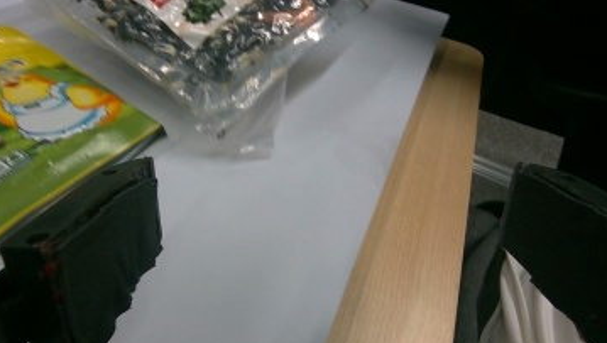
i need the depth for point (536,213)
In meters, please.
approx. 0.083 m
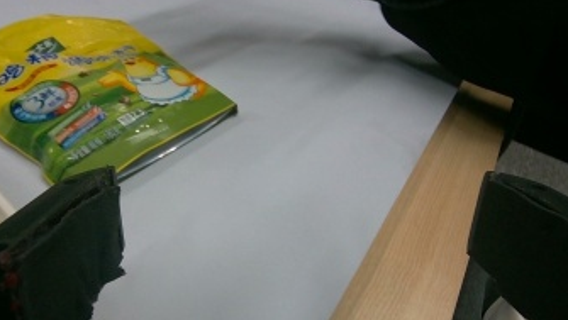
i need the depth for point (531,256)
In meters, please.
approx. 0.076 m
